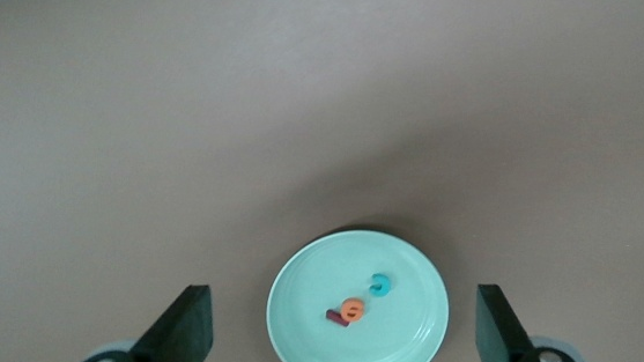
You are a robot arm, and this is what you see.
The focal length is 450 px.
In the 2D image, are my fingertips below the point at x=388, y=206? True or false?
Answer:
True
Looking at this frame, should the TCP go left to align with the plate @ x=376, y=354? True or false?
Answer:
False
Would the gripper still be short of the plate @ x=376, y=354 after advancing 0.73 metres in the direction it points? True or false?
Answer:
False
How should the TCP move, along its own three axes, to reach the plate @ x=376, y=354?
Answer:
Right 0.013 metres, down 0.231 metres and forward 0.329 metres
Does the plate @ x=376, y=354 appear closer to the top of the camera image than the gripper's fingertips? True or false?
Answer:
False
